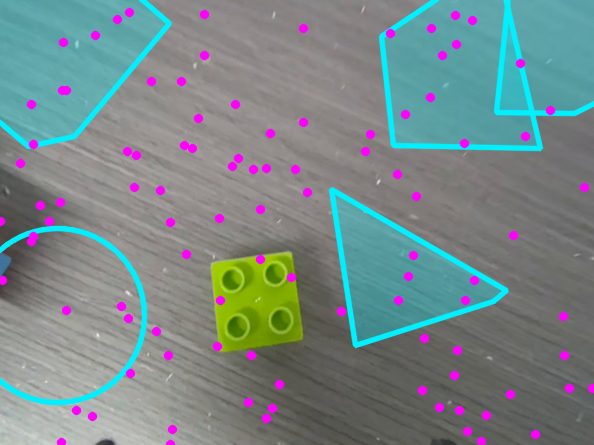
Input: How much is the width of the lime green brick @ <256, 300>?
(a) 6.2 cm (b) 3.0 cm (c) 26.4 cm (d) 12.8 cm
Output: (b) 3.0 cm
